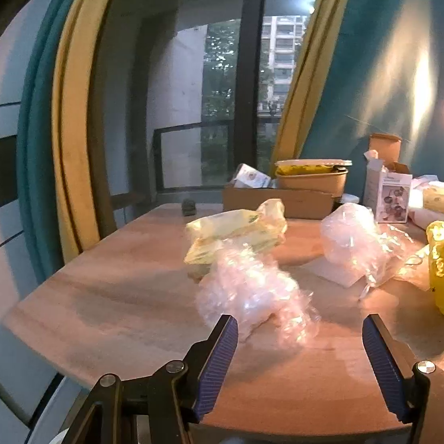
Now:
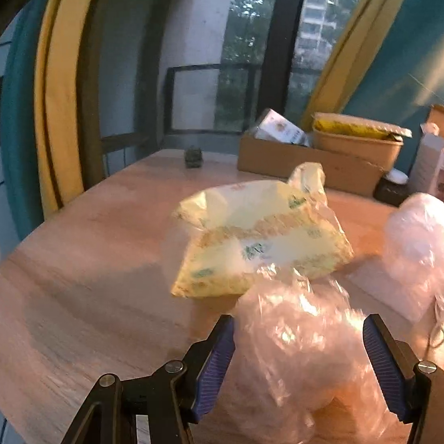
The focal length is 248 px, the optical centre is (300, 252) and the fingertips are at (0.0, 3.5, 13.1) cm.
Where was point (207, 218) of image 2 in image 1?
[203, 232]
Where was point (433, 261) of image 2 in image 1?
[354, 244]
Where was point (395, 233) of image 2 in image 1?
[326, 232]
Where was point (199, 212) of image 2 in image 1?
[197, 230]
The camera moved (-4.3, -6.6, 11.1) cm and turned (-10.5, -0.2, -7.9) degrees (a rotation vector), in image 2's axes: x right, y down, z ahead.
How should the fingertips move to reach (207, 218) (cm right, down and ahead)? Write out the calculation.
Same point in image 1: (203, 232)
Lens distortion: small
Corrected for the turn = (203, 232) rotated by (10.5, 0.2, 7.9) degrees = (207, 171)
Disparity in y = 171 - 218 = -47 px
Pixels from centre = 171 - 252 = -81 px
Depth = (focal length * move down - pixels from centre * move ahead) / disparity = (248 * (-6.6) - (-81) * 11.1) / (-47) = (-1636.8 - (-899.1)) / (-47) = -737.7 / (-47) = 15.7 cm
Right of the camera ~ -6.3 cm
Down from the camera ~ -2.3 cm
From the fingertips = (right, down, depth) - fingertips = (-6.3, -2.3, 15.7) - (0.0, 3.5, 13.1) = (-6.3, -5.8, 2.6) cm
Would closing now pinch that exact spot? no
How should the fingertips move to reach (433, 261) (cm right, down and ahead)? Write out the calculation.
Same point in image 1: (354, 244)
Lens distortion: too large to triangulate
Estimated depth ~ 19.1 cm
Right of the camera ~ 11.4 cm
Down from the camera ~ 0.8 cm
From the fingertips = (right, down, depth) - fingertips = (11.4, 0.8, 19.1) - (0.0, 3.5, 13.1) = (11.4, -2.7, 6.0) cm
Would closing now pinch that exact spot? no
